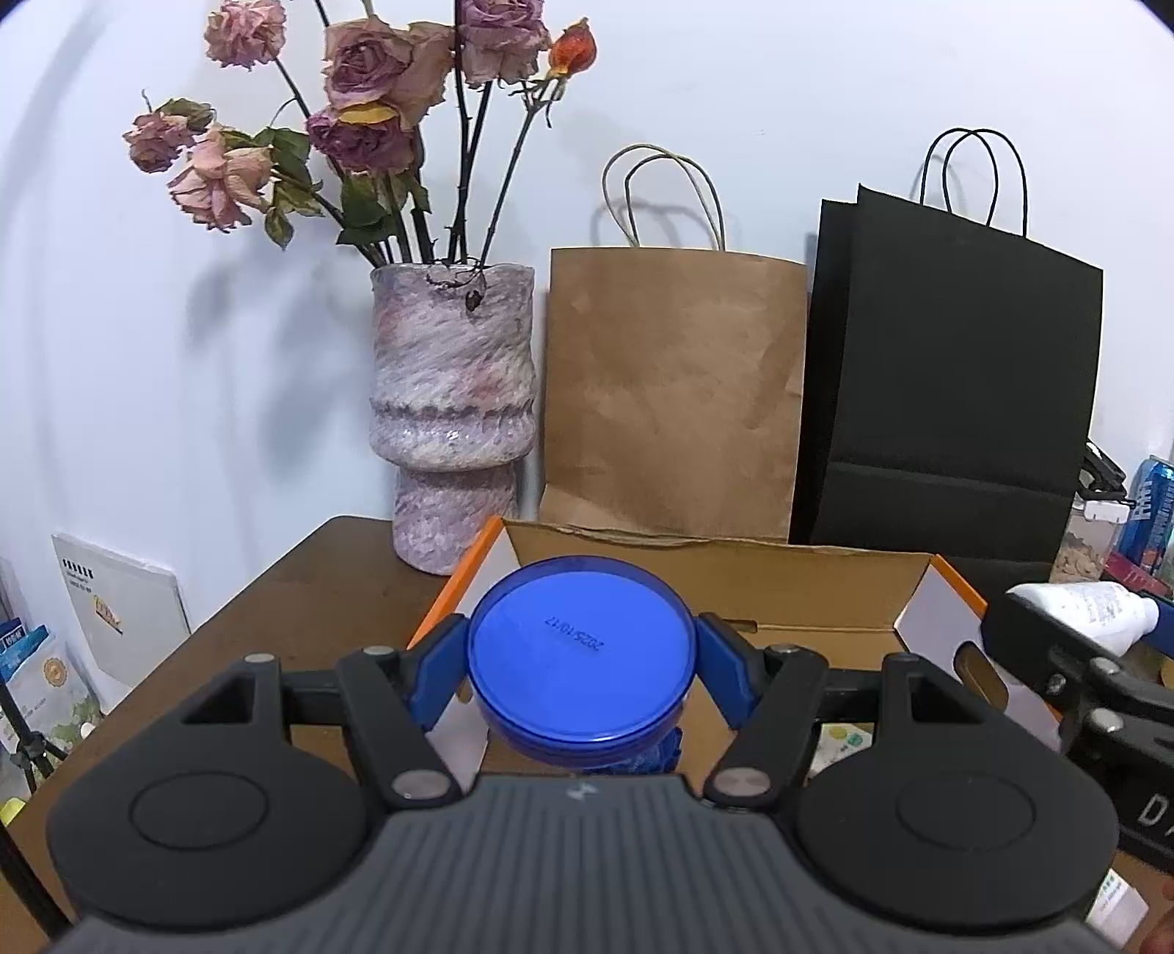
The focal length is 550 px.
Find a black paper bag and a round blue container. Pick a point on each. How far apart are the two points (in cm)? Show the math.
Black paper bag: pixel (955, 336), depth ≈ 31.9 cm
Round blue container: pixel (580, 647), depth ≈ 14.1 cm
Difference across the image ≈ 31.0 cm
Depth difference = 31.9 − 14.1 = 17.8 cm
Distance = √(difference across the image² + depth difference²) = √(31.0² + 17.8²) = 35.7 cm
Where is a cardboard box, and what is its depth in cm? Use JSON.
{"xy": [858, 607], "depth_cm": 36.7}
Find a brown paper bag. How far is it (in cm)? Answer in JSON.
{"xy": [674, 352], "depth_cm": 39.7}
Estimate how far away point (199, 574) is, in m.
0.629
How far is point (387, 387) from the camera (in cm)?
37.0
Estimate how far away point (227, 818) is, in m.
0.044
